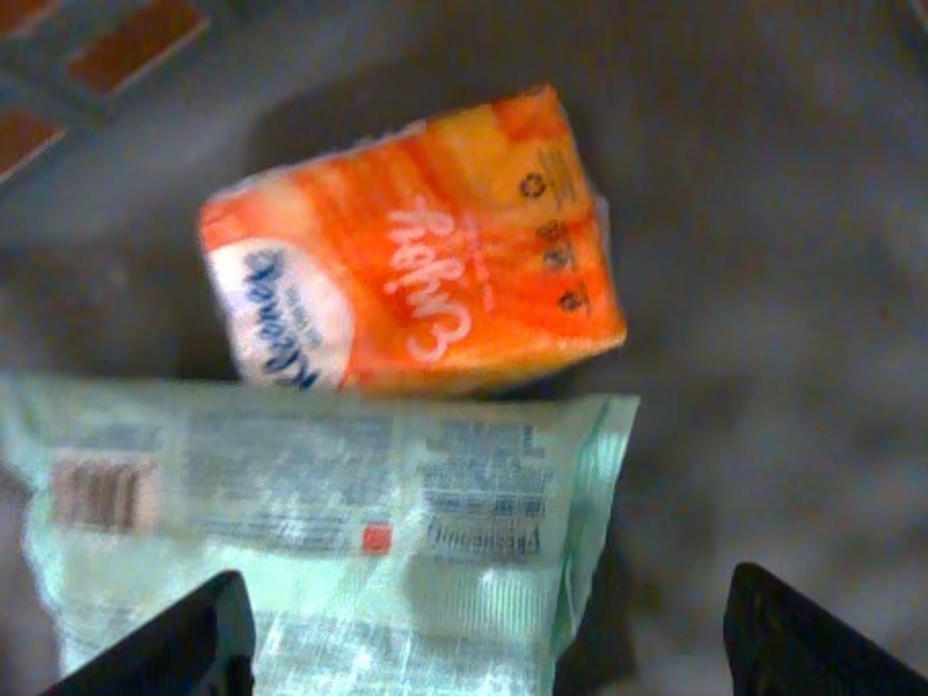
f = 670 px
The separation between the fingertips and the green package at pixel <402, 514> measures 0.029 m.
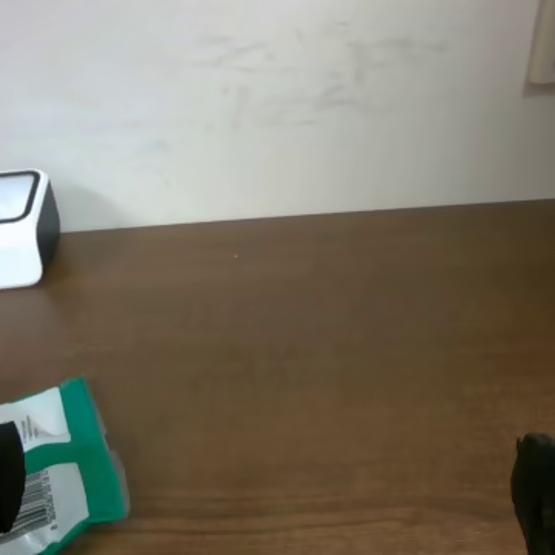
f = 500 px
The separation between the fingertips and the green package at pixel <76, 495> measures 0.220 m.
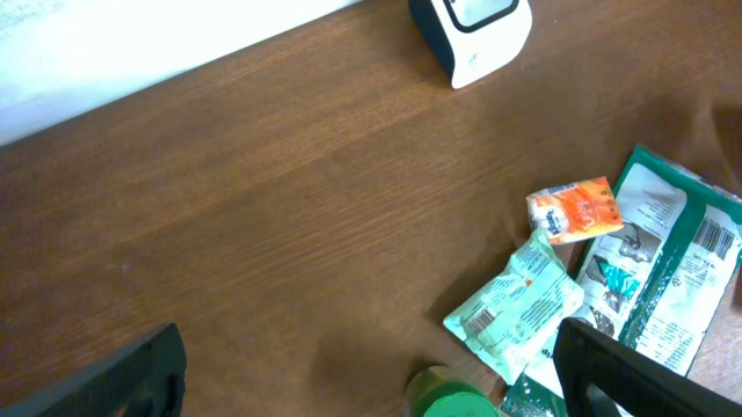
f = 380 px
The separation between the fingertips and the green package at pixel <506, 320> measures 0.281 m.
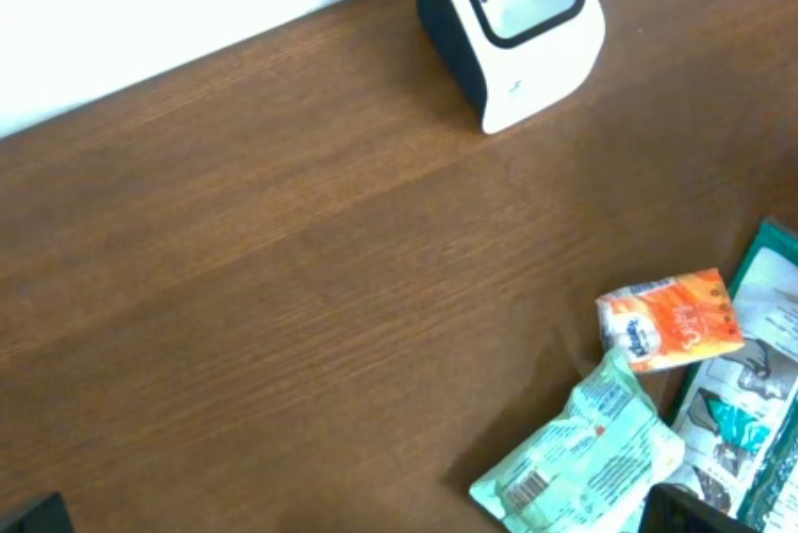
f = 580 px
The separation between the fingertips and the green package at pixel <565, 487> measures 0.281 m.
